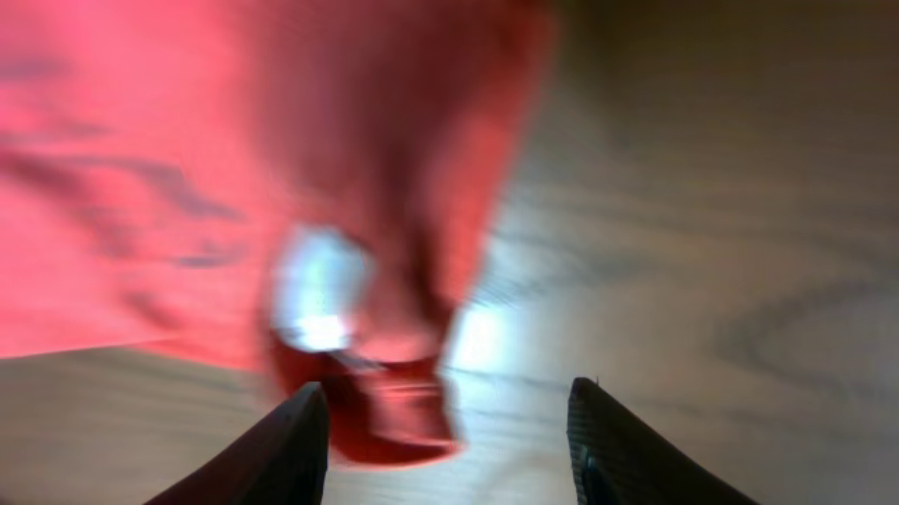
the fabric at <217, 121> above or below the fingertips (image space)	above
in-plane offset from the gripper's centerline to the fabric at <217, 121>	8.0 cm left, 4.7 cm up
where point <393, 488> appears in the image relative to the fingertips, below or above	below
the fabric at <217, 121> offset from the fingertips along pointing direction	9.0 cm
